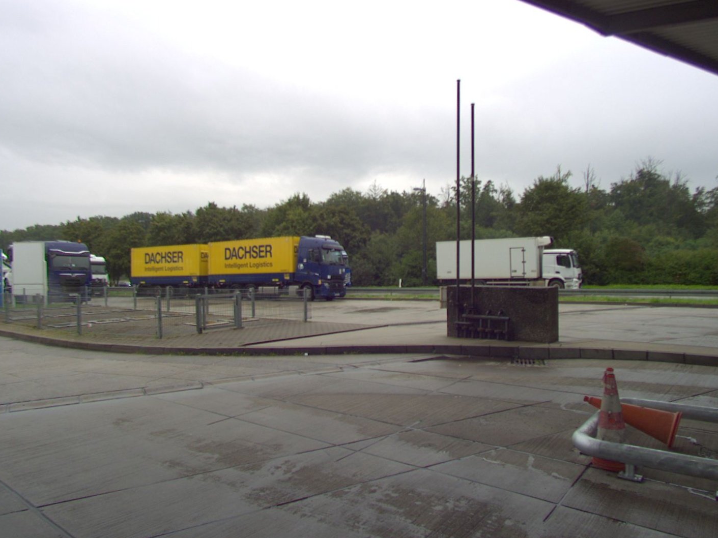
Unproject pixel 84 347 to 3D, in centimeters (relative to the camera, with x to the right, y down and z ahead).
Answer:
(-592, 163, 1080)

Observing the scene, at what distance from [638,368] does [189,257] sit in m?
33.3

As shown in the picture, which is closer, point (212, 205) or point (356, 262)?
point (356, 262)

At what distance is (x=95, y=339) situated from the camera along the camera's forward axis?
1148cm

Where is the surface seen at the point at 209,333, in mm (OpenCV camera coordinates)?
(-3579, 1492, 12022)

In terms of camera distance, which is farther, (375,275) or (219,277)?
(375,275)

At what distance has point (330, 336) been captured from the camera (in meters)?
11.3

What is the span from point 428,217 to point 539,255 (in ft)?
47.6

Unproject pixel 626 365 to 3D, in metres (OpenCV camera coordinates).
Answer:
(4.14, 1.46, 7.97)

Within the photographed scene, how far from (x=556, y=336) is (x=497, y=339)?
1.10 meters

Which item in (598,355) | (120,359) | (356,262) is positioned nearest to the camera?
(598,355)

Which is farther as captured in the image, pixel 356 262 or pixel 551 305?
pixel 356 262

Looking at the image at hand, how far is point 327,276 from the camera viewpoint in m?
30.5

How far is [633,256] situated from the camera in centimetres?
4056

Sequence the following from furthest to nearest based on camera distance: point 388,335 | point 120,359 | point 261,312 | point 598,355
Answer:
point 261,312 → point 388,335 → point 120,359 → point 598,355

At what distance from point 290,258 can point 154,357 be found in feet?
72.3

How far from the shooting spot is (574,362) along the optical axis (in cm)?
867

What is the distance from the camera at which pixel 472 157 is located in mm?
10344

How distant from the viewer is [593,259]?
4069cm

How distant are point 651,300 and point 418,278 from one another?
2447 centimetres

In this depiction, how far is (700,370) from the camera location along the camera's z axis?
7.52 meters

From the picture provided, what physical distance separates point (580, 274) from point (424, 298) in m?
12.4

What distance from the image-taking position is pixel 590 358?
8.77 meters
